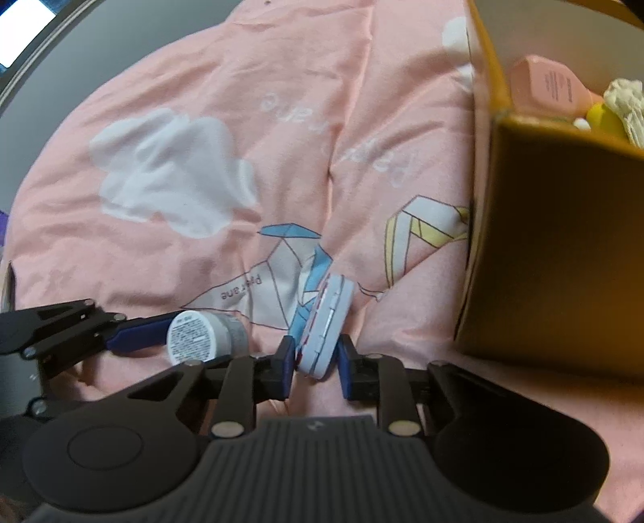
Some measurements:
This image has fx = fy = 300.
Question: What's the 3D distance pixel (354, 77) to the mint tin @ (327, 324)? Answer in a sentence.
Answer: As the crow flies, pixel (354, 77) to the mint tin @ (327, 324) is 8.3 inches.

Question: What distance separates pixel (434, 334) from the camera? Tell me briefly.
Answer: Looking through the camera, pixel (434, 334) is about 5.0 inches away.

Question: If you stretched a string from pixel (105, 232) straight to pixel (434, 334), how long would it be? Answer in a sentence.
Answer: Measured in 3D, the distance from pixel (105, 232) to pixel (434, 334) is 8.8 inches.

Question: Find the depth of the mint tin @ (327, 324). Answer in a sentence.
Answer: By my estimate, the mint tin @ (327, 324) is 5.2 inches from the camera.

Question: Pixel (72, 297) from pixel (187, 387), distance? Tell me briefly.
Answer: As the crow flies, pixel (72, 297) to pixel (187, 387) is 6.4 inches.

